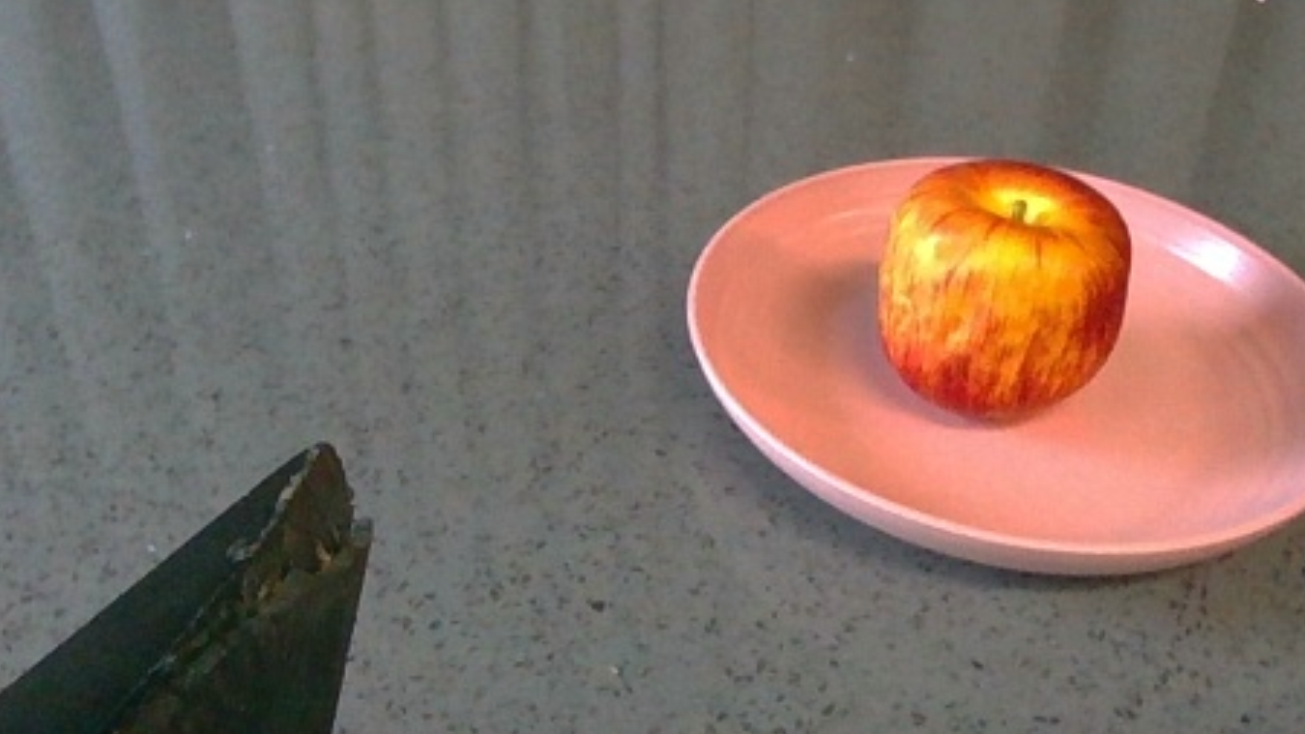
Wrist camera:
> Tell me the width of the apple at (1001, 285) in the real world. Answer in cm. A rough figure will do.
7 cm, roughly.
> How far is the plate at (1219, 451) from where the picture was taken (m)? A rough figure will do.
I'd estimate 0.32 m.
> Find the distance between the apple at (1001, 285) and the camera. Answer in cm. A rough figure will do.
It's roughly 30 cm from the lens.
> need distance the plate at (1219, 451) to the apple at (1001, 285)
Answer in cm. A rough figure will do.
Roughly 9 cm in a straight line.
